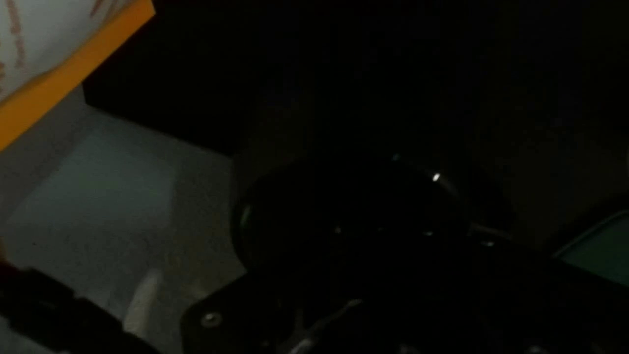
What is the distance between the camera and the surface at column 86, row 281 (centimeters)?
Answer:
18.3cm
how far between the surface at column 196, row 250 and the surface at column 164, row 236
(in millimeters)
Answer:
20mm
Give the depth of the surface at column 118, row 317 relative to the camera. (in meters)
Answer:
0.175m
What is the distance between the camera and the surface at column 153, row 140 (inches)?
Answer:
10.3in
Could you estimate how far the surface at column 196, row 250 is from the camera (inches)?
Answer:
8.3in
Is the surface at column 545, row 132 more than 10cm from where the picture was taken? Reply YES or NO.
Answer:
YES
